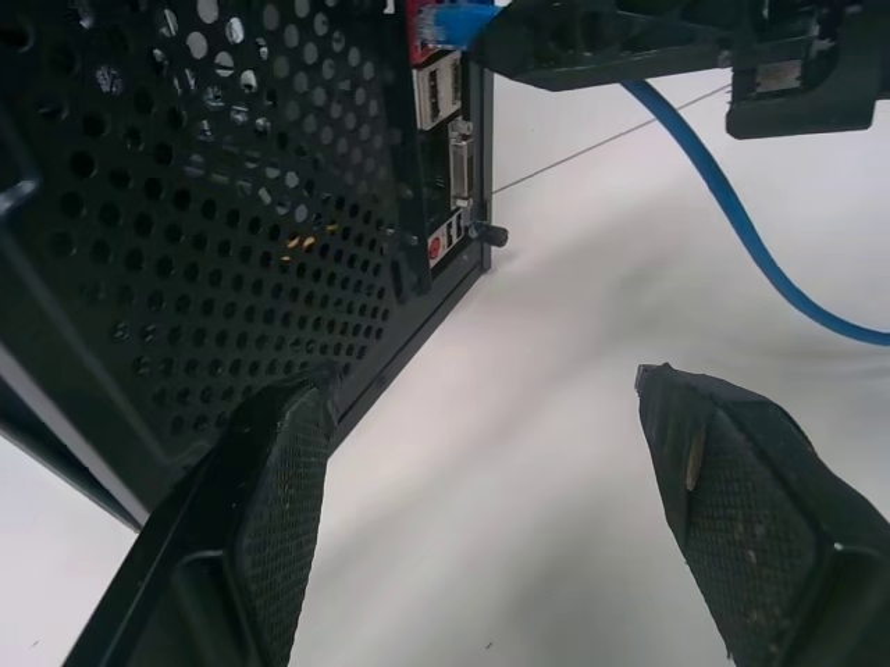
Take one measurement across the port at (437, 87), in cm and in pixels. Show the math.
Real span ~ 2.2 cm
Edge pixels: (437, 57), (437, 122)
Span in pixels = 122 - 57 = 65 px
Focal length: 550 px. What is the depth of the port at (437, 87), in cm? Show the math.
Depth = focal length * real span / span in pixels = 550 * 2.2 / 65 = 18.6 cm
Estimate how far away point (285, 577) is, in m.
0.073
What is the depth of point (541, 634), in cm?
15.4
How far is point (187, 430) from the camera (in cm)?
14.0
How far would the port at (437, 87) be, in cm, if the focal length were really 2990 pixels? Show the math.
Depth = focal length * real span / span in pixels = 2990 * 2.2 / 65 = 101.2 cm
